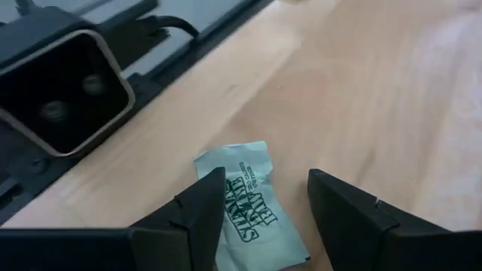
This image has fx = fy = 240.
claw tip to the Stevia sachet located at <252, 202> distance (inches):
0.5
